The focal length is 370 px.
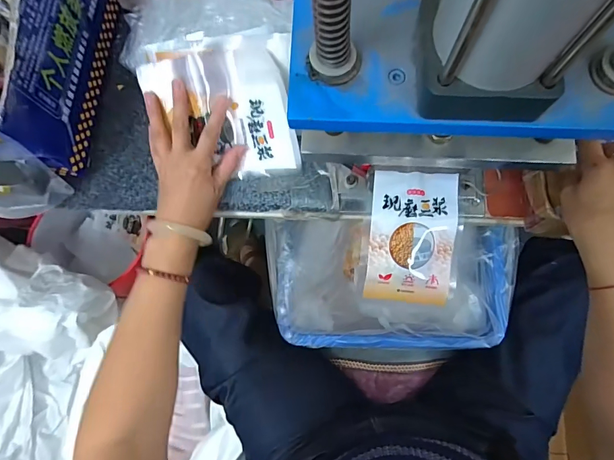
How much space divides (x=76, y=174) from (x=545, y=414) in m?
0.706

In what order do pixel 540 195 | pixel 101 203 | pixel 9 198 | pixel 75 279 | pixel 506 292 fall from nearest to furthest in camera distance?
pixel 540 195, pixel 9 198, pixel 101 203, pixel 506 292, pixel 75 279

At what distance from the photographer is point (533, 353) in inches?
21.06

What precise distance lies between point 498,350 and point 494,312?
0.059 meters

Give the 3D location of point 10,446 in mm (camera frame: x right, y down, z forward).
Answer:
(-730, 538, 989)

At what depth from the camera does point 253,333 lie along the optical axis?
599mm

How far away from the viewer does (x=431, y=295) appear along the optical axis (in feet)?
1.303

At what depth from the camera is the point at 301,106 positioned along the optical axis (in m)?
0.234

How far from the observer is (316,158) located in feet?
1.541

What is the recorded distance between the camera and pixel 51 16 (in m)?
0.415

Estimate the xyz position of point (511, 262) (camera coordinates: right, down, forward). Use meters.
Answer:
(0.325, 0.052, 0.557)

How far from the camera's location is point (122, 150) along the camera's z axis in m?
0.490

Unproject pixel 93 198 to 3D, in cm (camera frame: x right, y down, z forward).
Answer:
(-26.4, -4.0, 48.9)

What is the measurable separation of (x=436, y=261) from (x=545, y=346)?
303 mm

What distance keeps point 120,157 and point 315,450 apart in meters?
0.449

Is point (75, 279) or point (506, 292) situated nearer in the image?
point (506, 292)

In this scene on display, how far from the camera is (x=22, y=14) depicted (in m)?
0.380

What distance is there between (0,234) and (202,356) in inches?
25.98

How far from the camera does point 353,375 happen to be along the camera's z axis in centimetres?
62.1

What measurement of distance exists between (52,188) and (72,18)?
0.193 m

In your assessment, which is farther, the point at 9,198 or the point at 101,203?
the point at 101,203

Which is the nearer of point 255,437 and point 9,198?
point 9,198

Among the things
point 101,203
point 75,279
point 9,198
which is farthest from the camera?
point 75,279
